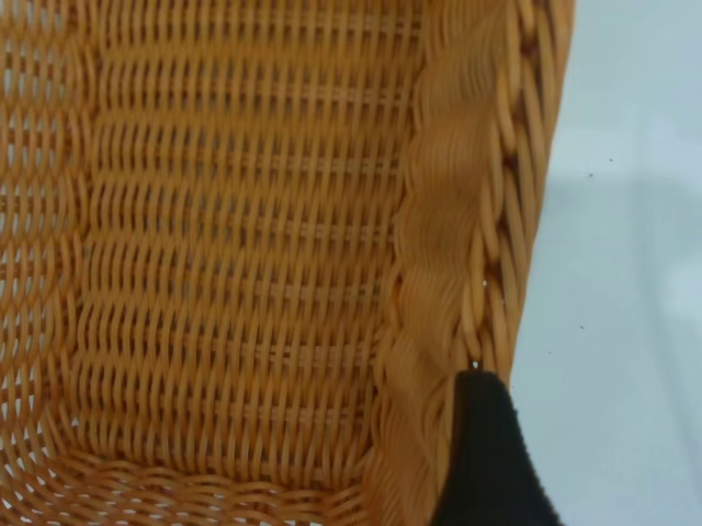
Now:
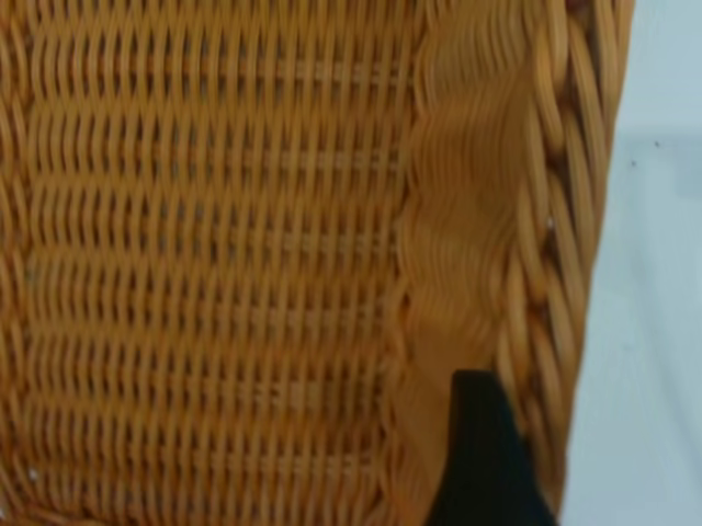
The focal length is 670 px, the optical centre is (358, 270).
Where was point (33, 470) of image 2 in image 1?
[75, 418]
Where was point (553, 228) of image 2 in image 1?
[504, 209]
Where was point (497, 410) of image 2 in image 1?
on the gripper
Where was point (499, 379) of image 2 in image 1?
on the gripper
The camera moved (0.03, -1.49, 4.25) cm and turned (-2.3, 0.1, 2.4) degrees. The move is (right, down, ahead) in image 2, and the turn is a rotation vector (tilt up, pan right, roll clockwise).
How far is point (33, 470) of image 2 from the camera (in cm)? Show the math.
In image 1: (75, 418)
Lens distortion: small
Without the rotation = (75, 418) rotated by (2.3, -0.1, -2.4) degrees = (82, 402)
Parallax in y = 402 - 470 = -68 px
Pixels from centre = 402 - 270 = 132 px
Depth = (focal length · move down - pixels from centre · move ahead) / parallax = (670 · (-1.49) - 132 · 4.25) / (-68) = (-998.3 - 561) / (-68) = -1559.3 / (-68) = 22.9 cm
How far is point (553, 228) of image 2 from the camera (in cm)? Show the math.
In image 1: (504, 209)
Lens distortion: small
Without the rotation = (504, 209) rotated by (2.3, -0.1, -2.4) degrees = (500, 176)
Parallax in x = 500 - 553 = -53 px
Pixels from centre = 500 - 358 = 142 px
Depth = (focal length · move right - pixels from centre · move ahead) / parallax = (670 · 0.03 - 142 · 4.25) / (-53) = (20.1 - 603.5) / (-53) = -583.4 / (-53) = 11.0 cm
